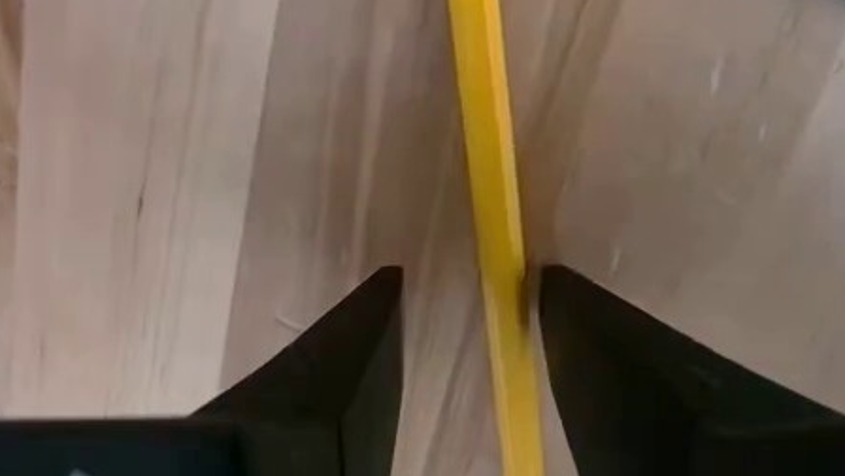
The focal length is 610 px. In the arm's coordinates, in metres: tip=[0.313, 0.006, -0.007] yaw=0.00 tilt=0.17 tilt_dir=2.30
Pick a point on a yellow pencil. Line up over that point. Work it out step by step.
Yellow pencil: at (481, 169)
Where the gripper would land: (482, 290)
Gap right in the picture ~ -0.001 m
Gap up in the picture ~ 0.023 m
Picture right, in the arm's axes = (cos(yaw), sin(yaw)) = (cos(0.00), sin(0.00)) = (1.000, 0.000)
Picture up, in the arm's axes = (-sin(yaw), cos(yaw)) = (0.000, 1.000)
Move = gap right * picture right + gap up * picture up = -0.001 * (1.000, 0.000) + 0.023 * (0.000, 1.000) = (-0.001, 0.023) m
Goal = tip + move = (0.313, 0.006) + (-0.001, 0.023) = (0.312, 0.029) m
Length of the move = sqrt((-0.001)**2 + 0.023**2) = 0.023 m
Already lined up (within 0.02 m)? 0.023 >= 0.02, so no
